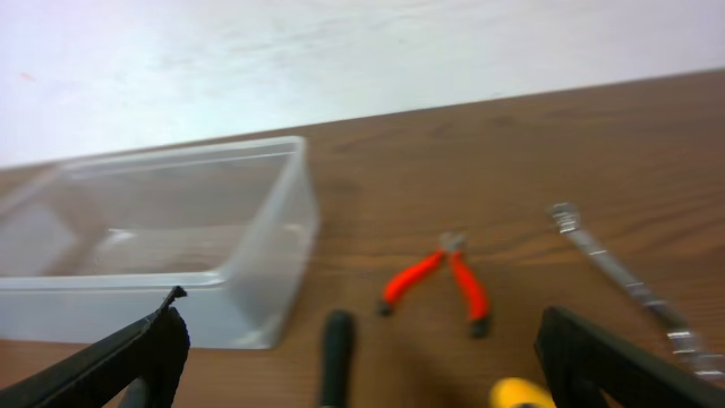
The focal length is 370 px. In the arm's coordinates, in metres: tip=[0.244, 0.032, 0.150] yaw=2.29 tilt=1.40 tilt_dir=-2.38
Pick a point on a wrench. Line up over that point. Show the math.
Wrench: pixel (706, 364)
Where the gripper would land: below the picture
Error right in the picture ~ 0.172 m
Error up in the picture ~ 0.067 m
Picture right, in the arm's axes = (cos(yaw), sin(yaw)) = (cos(2.29), sin(2.29)) = (-0.659, 0.752)
Picture up, in the arm's axes = (-sin(yaw), cos(yaw)) = (-0.752, -0.659)
Move = error right * picture right + error up * picture up = 0.172 * (-0.659, 0.752) + 0.067 * (-0.752, -0.659) = (-0.164, 0.085) m
New position = tip + move = (0.244, 0.032) + (-0.164, 0.085) = (0.080, 0.117) m
Distance to move = sqrt((-0.164)**2 + 0.085**2) = 0.185 m
Lined up already (within 0.02 m)? 0.185 >= 0.02, so no
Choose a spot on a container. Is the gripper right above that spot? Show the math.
Container: pixel (193, 217)
Where the gripper would land: below the picture
Error right in the picture ~ -0.233 m
Error up in the picture ~ 0.284 m
Picture right, in the arm's axes = (cos(yaw), sin(yaw)) = (cos(2.29), sin(2.29)) = (-0.659, 0.752)
Picture up, in the arm's axes = (-sin(yaw), cos(yaw)) = (-0.752, -0.659)
Move = error right * picture right + error up * picture up = -0.233 * (-0.659, 0.752) + 0.284 * (-0.752, -0.659) = (-0.060, -0.362) m
New position = tip + move = (0.244, 0.032) + (-0.060, -0.362) = (0.184, -0.330) m
Distance to move = sqrt((-0.060)**2 + (-0.362)**2) = 0.367 m
Lined up (within 0.02 m)? 0.367 >= 0.02, so no
